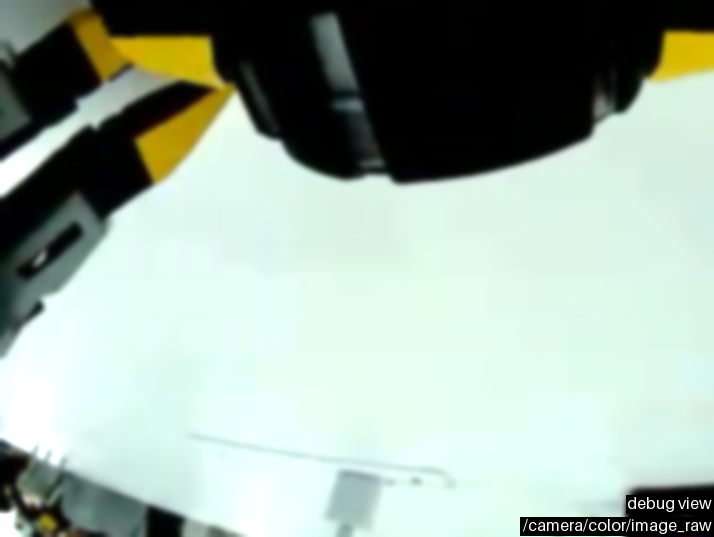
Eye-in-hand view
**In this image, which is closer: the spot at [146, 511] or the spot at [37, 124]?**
Pretty sure it's the spot at [37, 124].

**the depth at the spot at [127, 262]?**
30.5 centimetres from the camera.

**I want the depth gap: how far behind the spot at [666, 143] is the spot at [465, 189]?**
Estimated 4.4 centimetres.

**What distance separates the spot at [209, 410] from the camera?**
Estimated at 45.9 centimetres.

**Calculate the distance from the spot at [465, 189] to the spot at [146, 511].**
Estimated: 146.0 centimetres.

